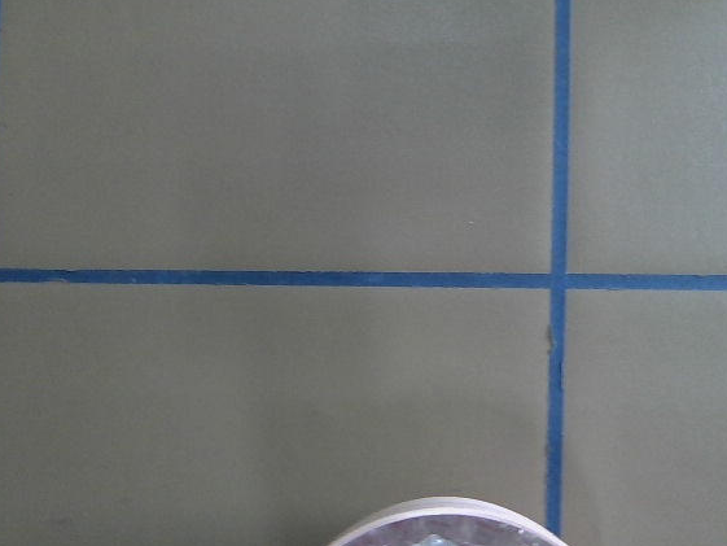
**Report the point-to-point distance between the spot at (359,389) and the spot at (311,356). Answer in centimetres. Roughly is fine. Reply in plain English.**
distance from the spot at (359,389) to the spot at (311,356) is roughly 4 centimetres

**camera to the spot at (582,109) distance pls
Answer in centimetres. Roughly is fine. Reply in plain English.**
The spot at (582,109) has a depth from the camera of 39 centimetres.

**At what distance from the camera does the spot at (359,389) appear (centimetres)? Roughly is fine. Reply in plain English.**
In this image, the depth of the spot at (359,389) is roughly 41 centimetres.

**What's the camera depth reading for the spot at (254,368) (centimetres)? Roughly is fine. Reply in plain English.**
By my estimate, the spot at (254,368) is 41 centimetres from the camera.

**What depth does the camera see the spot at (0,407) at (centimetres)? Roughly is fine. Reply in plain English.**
Along the camera's viewing axis, the spot at (0,407) is 43 centimetres out.

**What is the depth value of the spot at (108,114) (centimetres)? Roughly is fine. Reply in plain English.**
Along the camera's viewing axis, the spot at (108,114) is 43 centimetres out.

